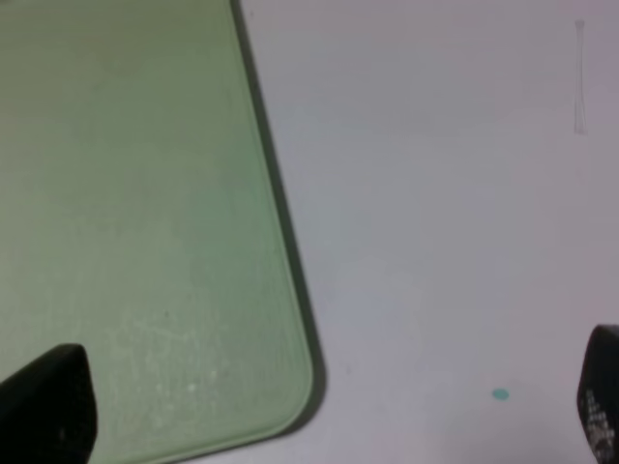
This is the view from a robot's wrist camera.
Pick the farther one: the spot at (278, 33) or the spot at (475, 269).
spot at (278, 33)
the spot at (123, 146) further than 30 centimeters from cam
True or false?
true
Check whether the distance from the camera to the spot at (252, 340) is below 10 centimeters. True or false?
false
